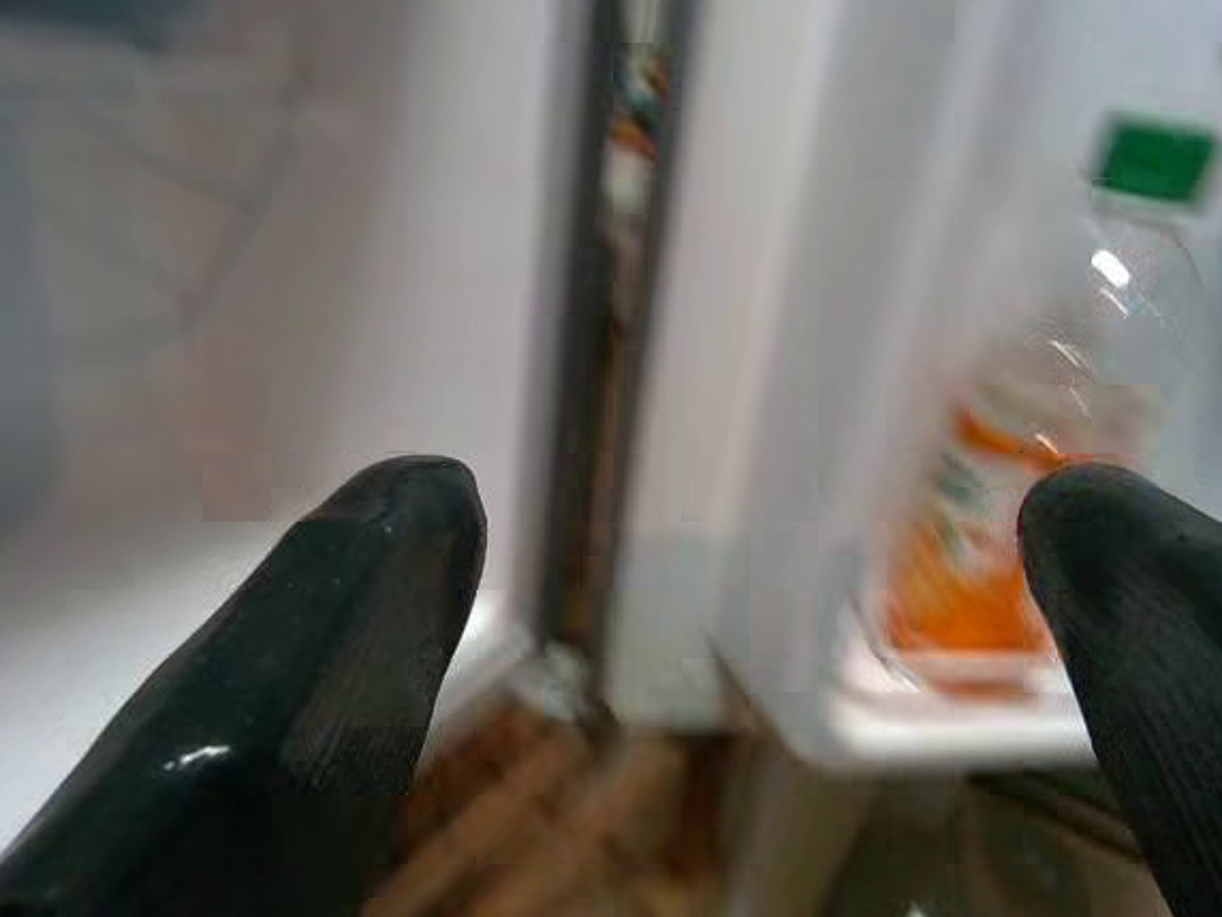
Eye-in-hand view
the green cap at pixel (1158, 161) span ... 1.2 inches
gripper opening for the green cap at pixel (1158, 161) ... 0.9 inches
viewer distance to the green cap at pixel (1158, 161) ... 9.8 inches
